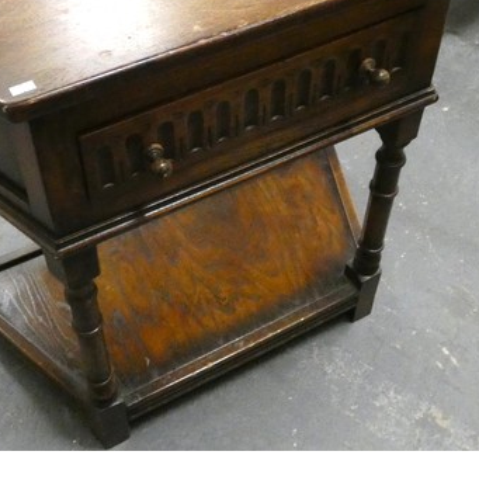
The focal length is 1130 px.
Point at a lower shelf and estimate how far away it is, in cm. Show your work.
Location: (194, 284)
Opposite edges: (20, 349), (357, 225)
Apparent size = sqrt((357 - 20)^2 + (349 - 225)^2) = 359 px
True size: about 61.9 cm
Distance from the camera = focal length * true size / apparent size = 1130 * 61.9 / 359 = 194.8 cm
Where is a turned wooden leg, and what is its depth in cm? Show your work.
Location: (379, 210)
Opposite edges: (354, 319), (402, 118)
Apparent size = sqrt((402 - 354)^2 + (319 - 118)^2) = 207 px
True size: about 32.3 cm
Distance from the camera = focal length * true size / apparent size = 1130 * 32.3 / 207 = 176.3 cm
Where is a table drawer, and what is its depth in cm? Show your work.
Location: (254, 113)
Opposite edges: (86, 180), (431, 48)
Apparent size = sqrt((431 - 86)^2 + (180 - 48)^2) = 369 px
True size: about 48.6 cm
Distance from the camera = focal length * true size / apparent size = 1130 * 48.6 / 369 = 148.8 cm
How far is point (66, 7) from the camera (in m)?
1.436
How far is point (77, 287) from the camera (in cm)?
153.5
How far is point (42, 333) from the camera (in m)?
1.907
